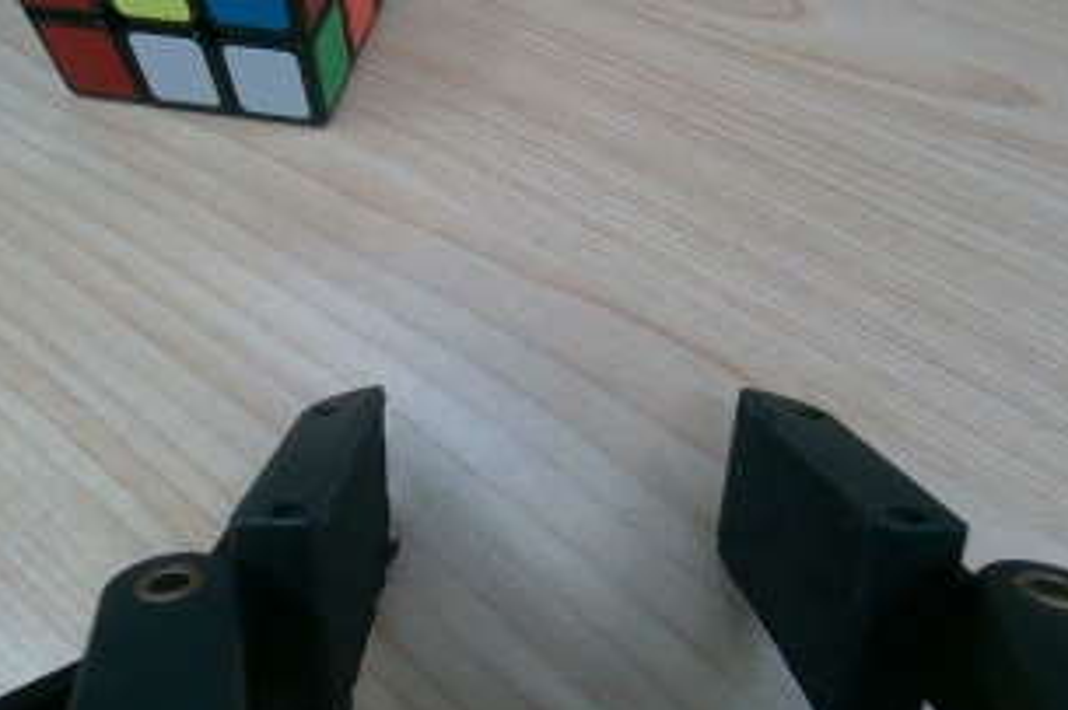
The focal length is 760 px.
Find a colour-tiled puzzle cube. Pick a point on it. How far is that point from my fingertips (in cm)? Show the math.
Where the fingertips would meet: pixel (542, 463), depth ≈ 11.2 cm
Colour-tiled puzzle cube: pixel (229, 57), depth ≈ 13.9 cm
Forward = object depth - fingertip depth = 13.9 - 11.2 = 2.7 cm
Right of the fingertips ≈ -5.5 cm
Down from the fingertips ≈ -7.3 cm
Distance = sqrt(forward^2 + right^2 + down^2) = sqrt(2.7^2 + (-5.5)^2 + (-7.3)^2) = 9.5 cm
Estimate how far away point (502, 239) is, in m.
0.137
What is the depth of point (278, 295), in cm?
13.1
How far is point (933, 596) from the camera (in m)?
0.064
